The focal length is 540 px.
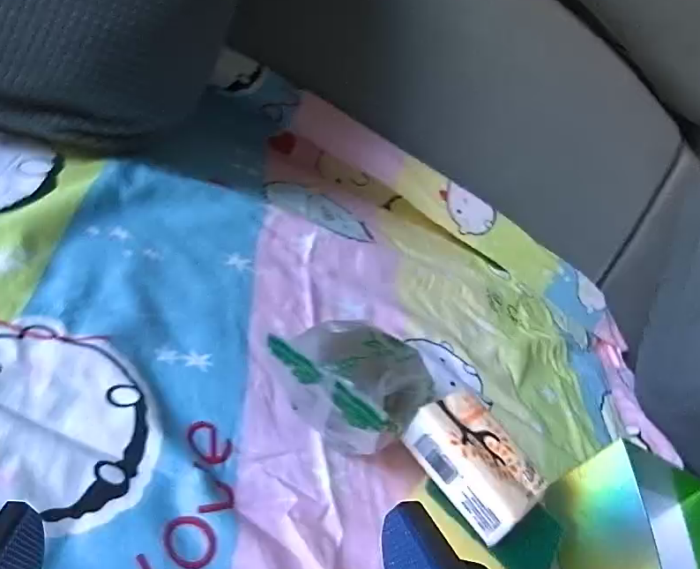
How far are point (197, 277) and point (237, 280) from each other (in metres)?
0.03

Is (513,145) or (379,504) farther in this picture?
(513,145)

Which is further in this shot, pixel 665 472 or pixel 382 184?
pixel 382 184

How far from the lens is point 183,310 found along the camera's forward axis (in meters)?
0.28

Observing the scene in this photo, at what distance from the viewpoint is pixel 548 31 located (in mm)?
542

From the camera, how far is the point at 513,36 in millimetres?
537

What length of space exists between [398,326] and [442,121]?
278 mm

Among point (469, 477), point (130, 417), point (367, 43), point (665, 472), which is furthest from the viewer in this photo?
point (367, 43)

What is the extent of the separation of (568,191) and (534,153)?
0.240 feet

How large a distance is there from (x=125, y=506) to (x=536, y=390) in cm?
36.8

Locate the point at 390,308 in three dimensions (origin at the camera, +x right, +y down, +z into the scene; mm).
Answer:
(30, 17, 403)

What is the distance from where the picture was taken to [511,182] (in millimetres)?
611

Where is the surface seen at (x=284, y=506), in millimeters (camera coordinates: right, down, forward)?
(-27, 98, 225)

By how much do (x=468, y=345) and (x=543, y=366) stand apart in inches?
4.37

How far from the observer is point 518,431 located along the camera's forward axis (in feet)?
1.24

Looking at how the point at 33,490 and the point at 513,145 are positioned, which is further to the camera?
the point at 513,145

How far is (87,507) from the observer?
17.4 cm

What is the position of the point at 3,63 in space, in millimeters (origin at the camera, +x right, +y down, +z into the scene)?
(-188, -138, 251)

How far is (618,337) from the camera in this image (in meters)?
0.74

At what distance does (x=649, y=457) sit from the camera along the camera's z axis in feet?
1.09

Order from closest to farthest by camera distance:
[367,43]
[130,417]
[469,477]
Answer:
[130,417]
[469,477]
[367,43]

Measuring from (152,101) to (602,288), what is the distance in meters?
0.65

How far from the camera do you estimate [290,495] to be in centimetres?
23.2
